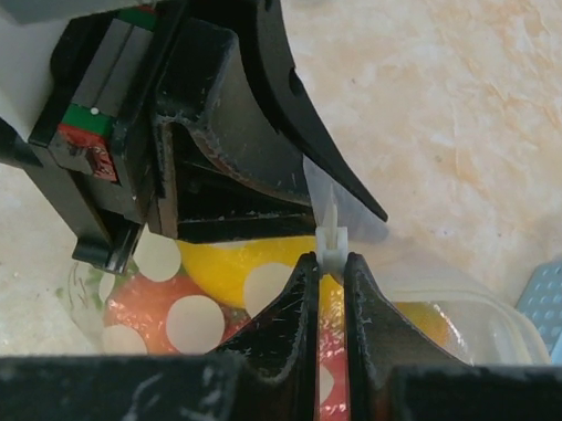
1. Nearer to camera: the spot at <163, 273>, or the spot at <425, 232>?
a: the spot at <425, 232> b: the spot at <163, 273>
b
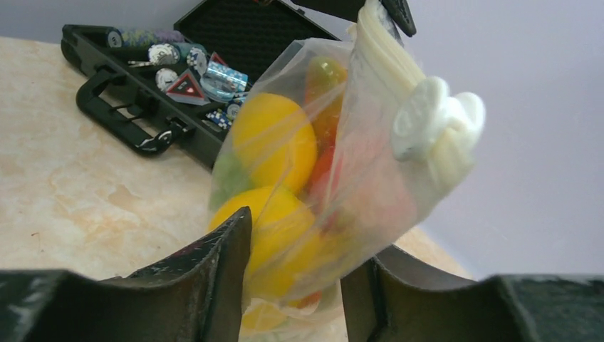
2. Nearer to camera: the spot at <161, 19>, or the spot at <26, 94>?
a: the spot at <26, 94> b: the spot at <161, 19>
a
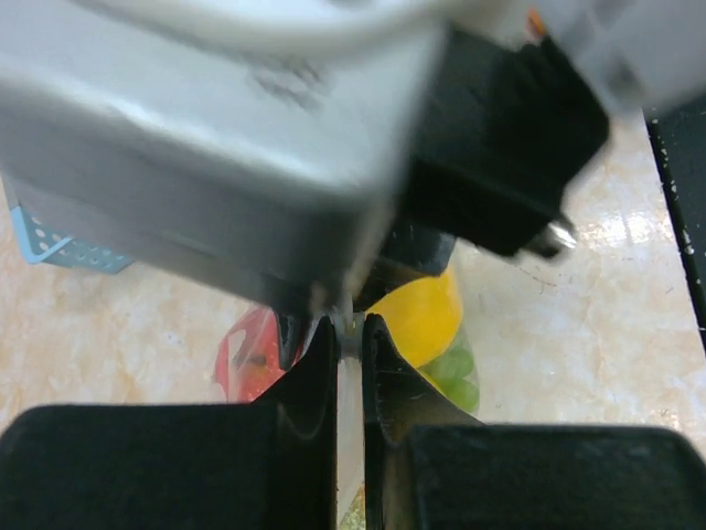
3. Nearer to camera: the spot at <639, 309>, or the spot at <430, 337>?
a: the spot at <430, 337> b: the spot at <639, 309>
a
